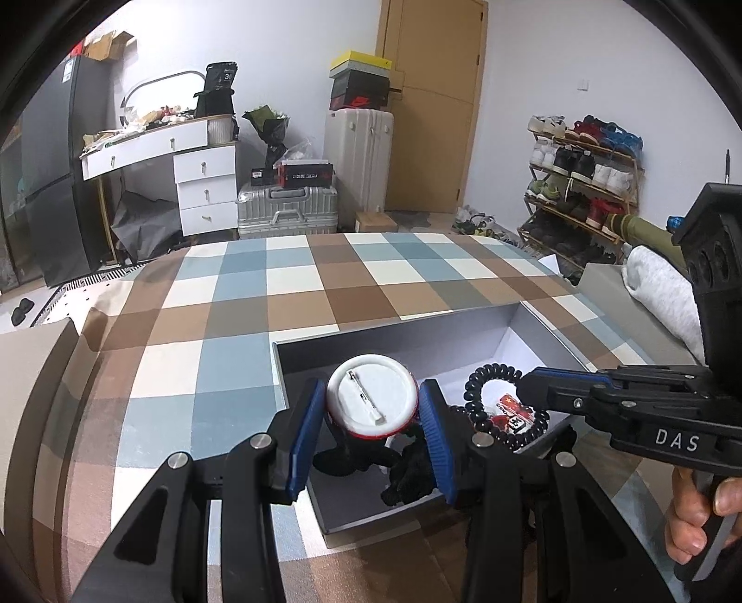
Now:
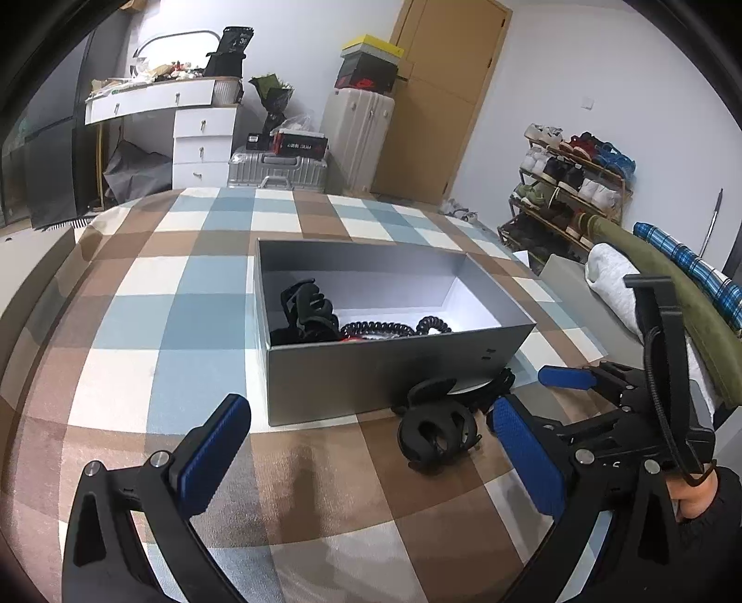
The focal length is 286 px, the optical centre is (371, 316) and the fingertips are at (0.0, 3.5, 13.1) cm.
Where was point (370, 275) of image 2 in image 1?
[413, 346]
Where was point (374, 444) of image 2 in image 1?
[441, 551]
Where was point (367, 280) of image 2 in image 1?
[410, 352]
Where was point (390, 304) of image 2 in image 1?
[436, 368]
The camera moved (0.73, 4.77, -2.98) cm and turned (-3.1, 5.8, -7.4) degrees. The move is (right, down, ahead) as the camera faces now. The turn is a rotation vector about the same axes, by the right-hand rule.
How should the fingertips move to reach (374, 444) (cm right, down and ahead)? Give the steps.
Same point in image 1: (441, 551)
Lens distortion: too large to triangulate
Depth ~ 15.2 cm
Right of the camera ~ 0.2 cm
Down from the camera ~ 7.3 cm
Offset = (right, down, depth) - fingertips = (0.2, 7.3, 15.2) - (0.0, 3.5, 13.1) = (0.2, 3.8, 2.1) cm
Is that point where the fingertips would close? no
